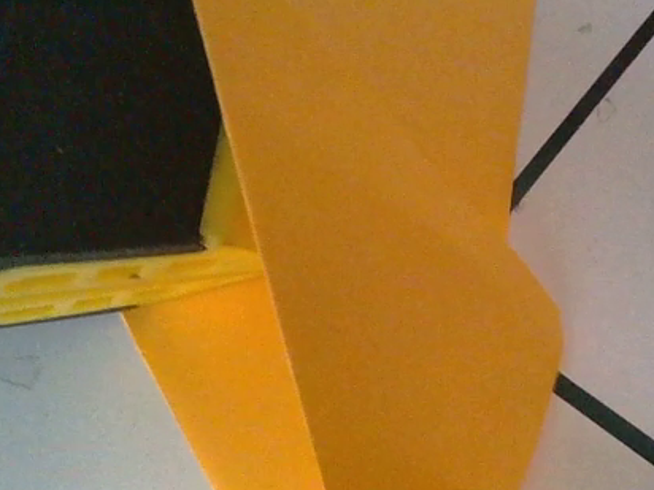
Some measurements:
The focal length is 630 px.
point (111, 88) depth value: 89 millimeters
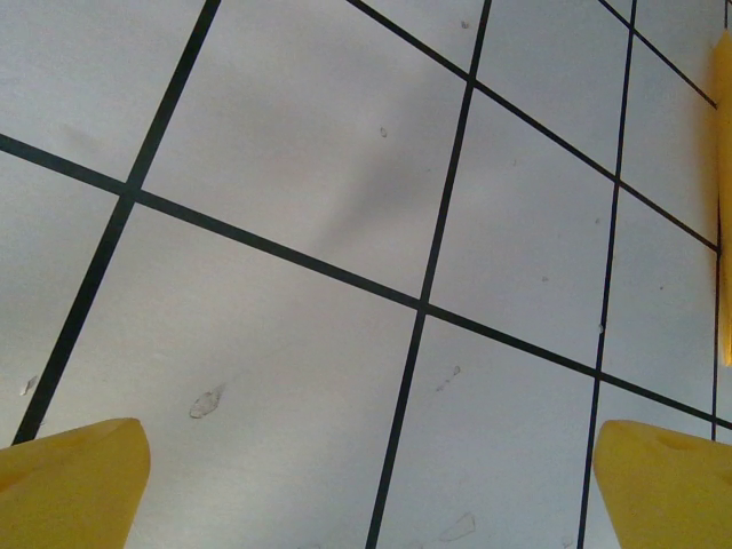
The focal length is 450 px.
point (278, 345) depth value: 136 millimeters
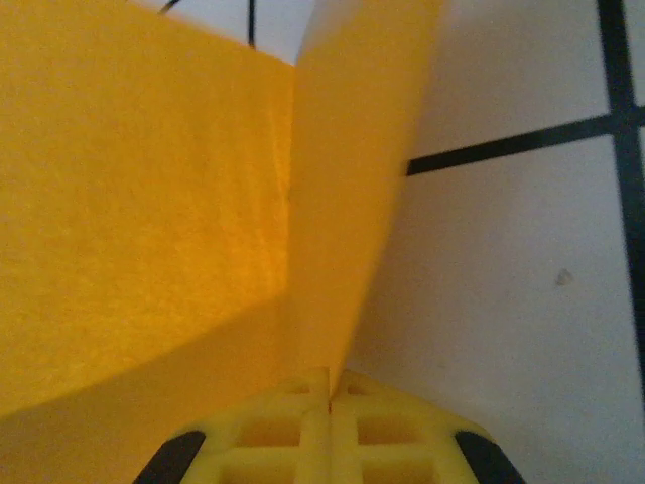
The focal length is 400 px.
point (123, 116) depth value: 128 millimeters
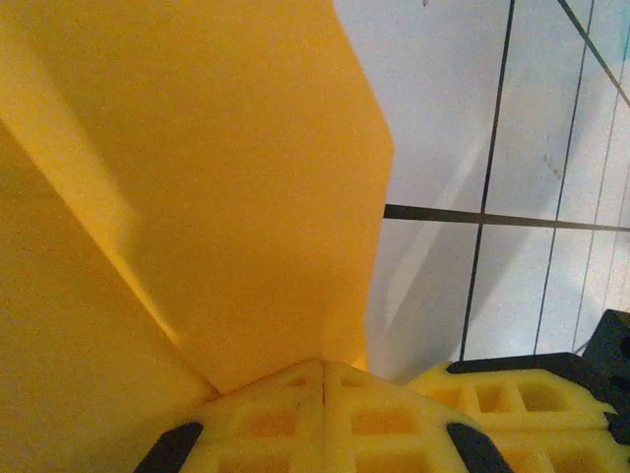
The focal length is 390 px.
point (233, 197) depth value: 69 millimeters
